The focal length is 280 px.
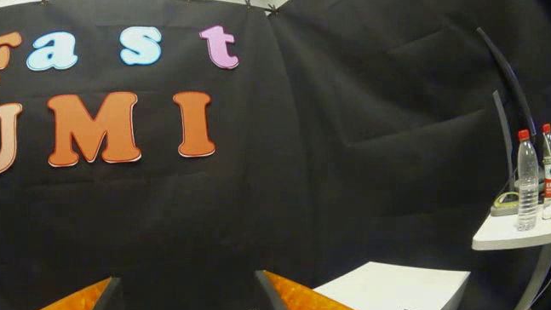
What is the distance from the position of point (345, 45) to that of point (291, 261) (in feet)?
4.516

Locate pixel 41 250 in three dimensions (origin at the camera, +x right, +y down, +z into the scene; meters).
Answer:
(-0.992, 0.497, 0.834)

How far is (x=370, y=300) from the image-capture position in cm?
64.9

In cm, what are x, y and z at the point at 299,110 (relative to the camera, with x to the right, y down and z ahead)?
(15.0, -29.8, 163.7)

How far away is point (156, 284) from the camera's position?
110.4 centimetres

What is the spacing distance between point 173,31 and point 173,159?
81.6cm

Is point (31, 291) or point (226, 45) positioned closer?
point (31, 291)

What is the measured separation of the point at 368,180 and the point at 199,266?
37.69 inches

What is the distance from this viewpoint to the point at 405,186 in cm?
120.7

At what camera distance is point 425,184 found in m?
1.134

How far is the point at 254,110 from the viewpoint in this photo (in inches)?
58.88

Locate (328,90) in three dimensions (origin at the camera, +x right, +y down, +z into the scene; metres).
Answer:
(0.307, -0.397, 1.494)

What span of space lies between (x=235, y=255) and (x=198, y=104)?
888mm

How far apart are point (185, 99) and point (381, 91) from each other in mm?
963

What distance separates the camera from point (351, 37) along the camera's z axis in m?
1.349

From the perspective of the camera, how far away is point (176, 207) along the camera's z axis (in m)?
1.188

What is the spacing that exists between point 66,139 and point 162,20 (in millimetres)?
914

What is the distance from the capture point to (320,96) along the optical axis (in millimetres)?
1514

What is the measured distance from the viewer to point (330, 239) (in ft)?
4.895

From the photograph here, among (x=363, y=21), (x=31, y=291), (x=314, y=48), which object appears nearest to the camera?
(x=31, y=291)

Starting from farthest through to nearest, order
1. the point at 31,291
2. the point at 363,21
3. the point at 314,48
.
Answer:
1. the point at 314,48
2. the point at 363,21
3. the point at 31,291

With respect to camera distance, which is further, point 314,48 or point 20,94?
point 314,48

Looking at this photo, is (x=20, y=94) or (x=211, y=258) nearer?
(x=20, y=94)
